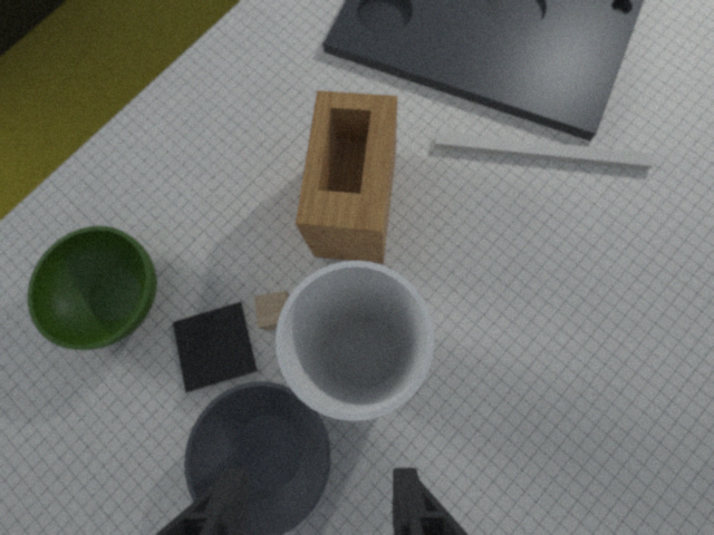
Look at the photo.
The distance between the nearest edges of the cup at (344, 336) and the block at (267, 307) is 0.023 meters.
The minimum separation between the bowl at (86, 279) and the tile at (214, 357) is 0.016 meters.
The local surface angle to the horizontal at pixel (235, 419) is 45°.
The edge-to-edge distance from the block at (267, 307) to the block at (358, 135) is 0.031 meters.
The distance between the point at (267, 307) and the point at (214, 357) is 0.052 meters.
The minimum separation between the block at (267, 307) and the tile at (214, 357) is 0.012 meters.
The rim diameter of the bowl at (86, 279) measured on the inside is 0.075 meters.
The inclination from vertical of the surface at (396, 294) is 6°.
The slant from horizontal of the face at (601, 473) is 0°.
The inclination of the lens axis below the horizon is 75°.
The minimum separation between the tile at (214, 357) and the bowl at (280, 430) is 0.018 meters.
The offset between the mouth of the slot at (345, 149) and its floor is 0.036 meters.
